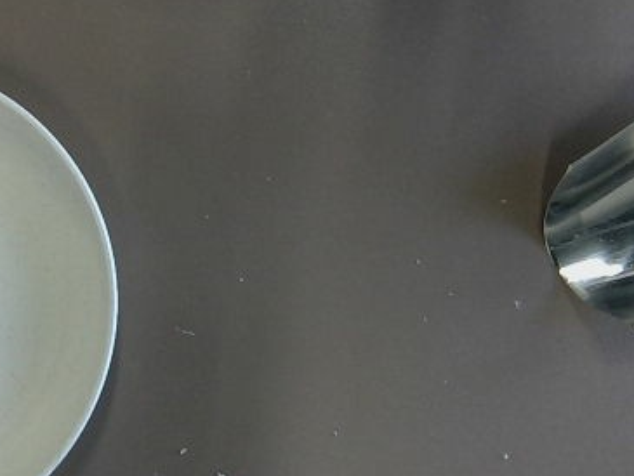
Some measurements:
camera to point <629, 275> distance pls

Approx. 33.4 cm.

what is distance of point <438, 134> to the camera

Approx. 34.4 cm.

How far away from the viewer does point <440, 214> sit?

Approx. 34.3 cm.

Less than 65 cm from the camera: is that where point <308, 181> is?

Yep.

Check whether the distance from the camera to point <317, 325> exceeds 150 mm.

Yep.

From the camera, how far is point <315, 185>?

Approx. 34.2 cm.

